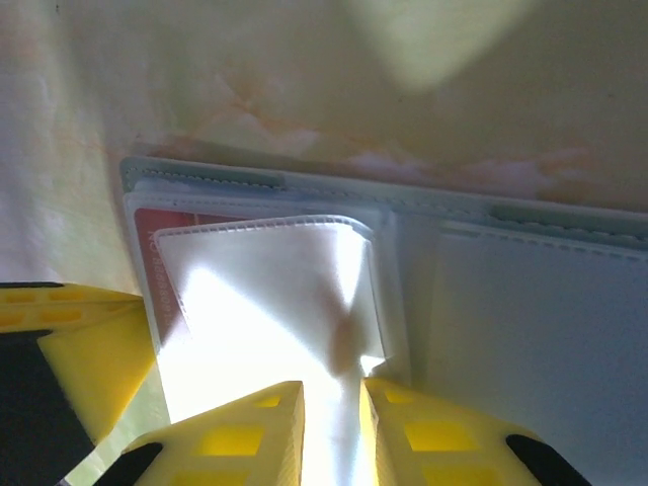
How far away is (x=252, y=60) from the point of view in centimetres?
8.5

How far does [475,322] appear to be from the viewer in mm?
77

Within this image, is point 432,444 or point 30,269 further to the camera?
point 30,269

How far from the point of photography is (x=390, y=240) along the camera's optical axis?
8.0cm

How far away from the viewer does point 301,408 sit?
88mm

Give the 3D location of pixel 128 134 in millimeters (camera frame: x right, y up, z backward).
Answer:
(-59, 32, -115)

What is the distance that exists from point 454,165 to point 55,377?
0.351ft

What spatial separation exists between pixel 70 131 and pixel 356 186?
10.8 cm

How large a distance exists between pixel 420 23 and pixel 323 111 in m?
0.024

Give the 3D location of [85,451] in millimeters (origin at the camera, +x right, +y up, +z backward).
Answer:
(-66, -56, -106)

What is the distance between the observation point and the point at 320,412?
0.106 meters

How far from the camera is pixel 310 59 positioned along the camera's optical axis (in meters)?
0.078

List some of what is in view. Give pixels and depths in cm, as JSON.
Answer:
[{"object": "red credit card", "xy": [148, 253], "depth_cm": 11.2}]

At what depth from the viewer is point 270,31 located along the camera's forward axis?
8.0cm

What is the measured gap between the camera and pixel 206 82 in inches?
3.69

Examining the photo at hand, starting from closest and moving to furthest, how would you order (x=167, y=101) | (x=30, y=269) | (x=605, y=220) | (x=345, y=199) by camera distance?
(x=605, y=220) < (x=345, y=199) < (x=167, y=101) < (x=30, y=269)

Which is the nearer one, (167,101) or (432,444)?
(432,444)
